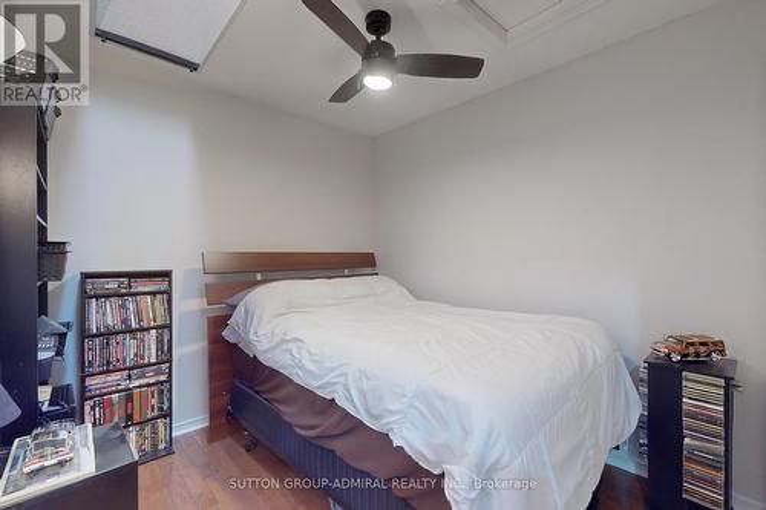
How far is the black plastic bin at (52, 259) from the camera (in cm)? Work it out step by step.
Edges: (54, 240), (54, 282)
Physical size ≈ 18.9 cm
Size in the image = 282 - 240 = 42 px
Focal length ≈ 360 px
Distance = focal length · physical size / size in the image = 360 · 18.9 / 42 = 162.0 cm
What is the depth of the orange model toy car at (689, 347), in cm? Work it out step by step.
Edges: (651, 349), (725, 345)
Physical size ≈ 35.8 cm
Size in the image = √((725 - 651)² + (349 - 345)²) = 74 px
Distance = focal length · physical size / size in the image = 360 · 35.8 / 74 = 174.2 cm
